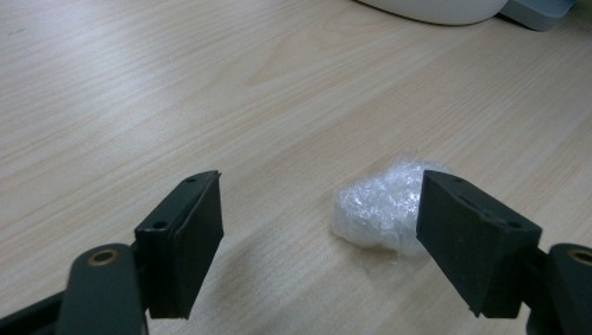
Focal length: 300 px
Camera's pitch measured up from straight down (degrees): 35
